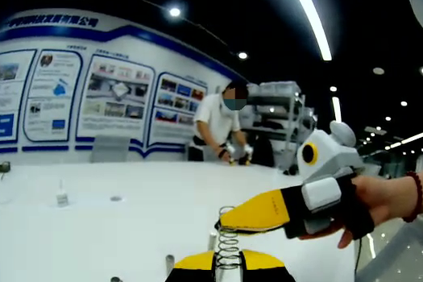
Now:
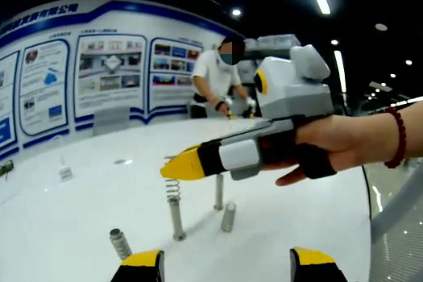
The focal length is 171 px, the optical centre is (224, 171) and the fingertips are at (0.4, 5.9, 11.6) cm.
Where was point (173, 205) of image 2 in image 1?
[169, 261]
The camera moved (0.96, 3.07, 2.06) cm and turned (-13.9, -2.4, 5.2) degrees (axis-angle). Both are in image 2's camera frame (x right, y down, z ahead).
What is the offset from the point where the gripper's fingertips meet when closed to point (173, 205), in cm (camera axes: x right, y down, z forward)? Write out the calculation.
Match in image 1: (169, 261)
Lens distortion: too large to triangulate
Estimated depth ≈ 18.3 cm
Right of the camera ≈ -5.7 cm
Down from the camera ≈ 3.9 cm
Offset = (right, down, depth) - fingertips = (-5.7, 3.9, 18.3) - (0.4, 5.9, 11.6) = (-6.1, -2.0, 6.7) cm
Would the fingertips close on that exact spot? no
